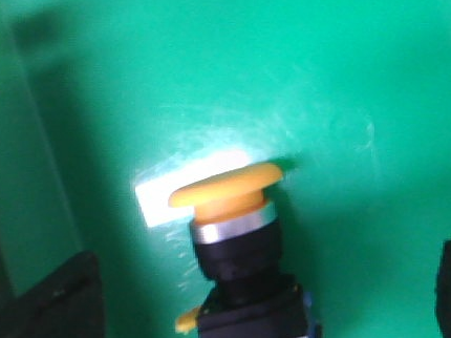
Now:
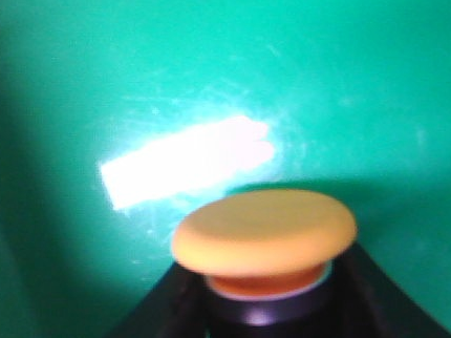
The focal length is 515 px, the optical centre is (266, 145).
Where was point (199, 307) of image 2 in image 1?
on the gripper
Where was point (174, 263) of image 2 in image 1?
on the gripper
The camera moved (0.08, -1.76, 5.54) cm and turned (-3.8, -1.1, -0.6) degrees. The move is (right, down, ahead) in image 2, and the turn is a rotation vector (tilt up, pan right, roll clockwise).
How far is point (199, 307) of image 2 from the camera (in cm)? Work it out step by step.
Match in image 1: it moves with the camera, so can't triangulate
Depth ≈ 10.1 cm
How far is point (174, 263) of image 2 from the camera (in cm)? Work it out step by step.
Match in image 1: it moves with the camera, so can't triangulate
Depth ≈ 10.6 cm
